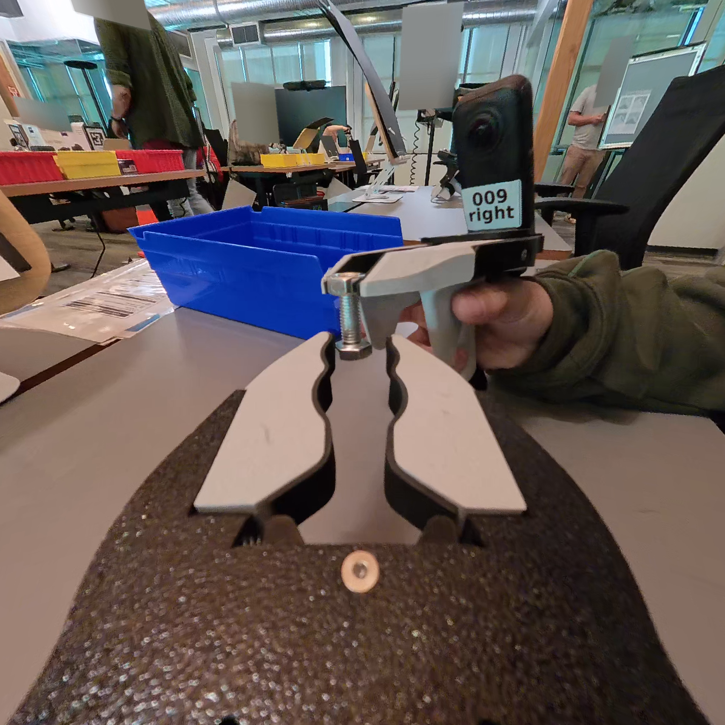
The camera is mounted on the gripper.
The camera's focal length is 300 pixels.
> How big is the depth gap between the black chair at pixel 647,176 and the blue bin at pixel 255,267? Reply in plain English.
The black chair at pixel 647,176 is farther from the camera than the blue bin at pixel 255,267 by 0.596 meters.
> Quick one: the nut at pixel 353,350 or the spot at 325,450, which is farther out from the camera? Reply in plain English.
Comparing the spot at 325,450 with the nut at pixel 353,350, the object at greater depth is the nut at pixel 353,350.
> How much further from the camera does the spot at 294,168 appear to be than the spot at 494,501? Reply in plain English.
The depth of the spot at 294,168 exceeds that of the spot at 494,501 by 2.834 meters.
